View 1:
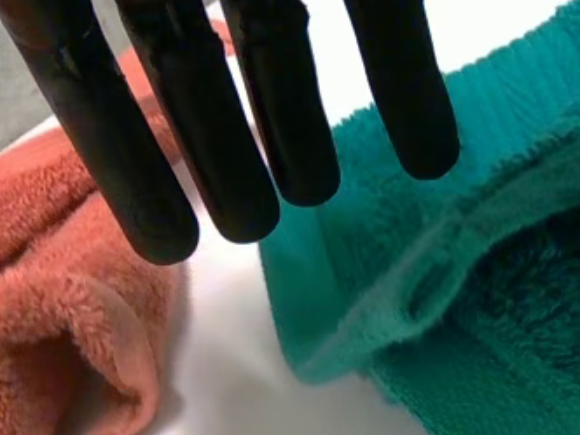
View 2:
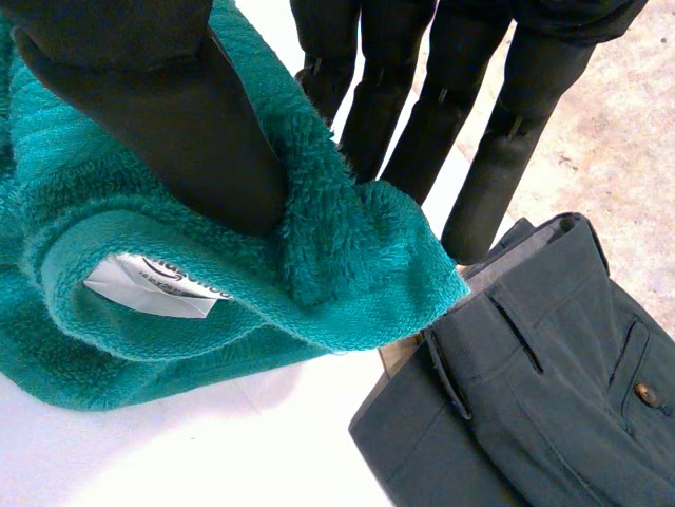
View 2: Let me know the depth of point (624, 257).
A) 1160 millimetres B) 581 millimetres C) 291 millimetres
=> B
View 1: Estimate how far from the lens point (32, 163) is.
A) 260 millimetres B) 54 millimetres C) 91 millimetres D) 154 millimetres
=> A
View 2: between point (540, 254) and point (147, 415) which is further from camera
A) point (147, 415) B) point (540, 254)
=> B
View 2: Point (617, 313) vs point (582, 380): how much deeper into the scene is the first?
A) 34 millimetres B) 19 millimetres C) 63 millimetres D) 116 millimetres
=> C
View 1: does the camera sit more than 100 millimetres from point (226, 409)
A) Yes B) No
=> A
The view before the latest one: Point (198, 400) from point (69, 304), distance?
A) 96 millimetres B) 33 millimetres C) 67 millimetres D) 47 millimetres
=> D
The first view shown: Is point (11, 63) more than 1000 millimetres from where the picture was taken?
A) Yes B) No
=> B
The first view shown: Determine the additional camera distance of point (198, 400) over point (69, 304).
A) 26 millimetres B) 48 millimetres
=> A
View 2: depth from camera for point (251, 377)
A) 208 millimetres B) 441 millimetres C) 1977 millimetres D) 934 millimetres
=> A
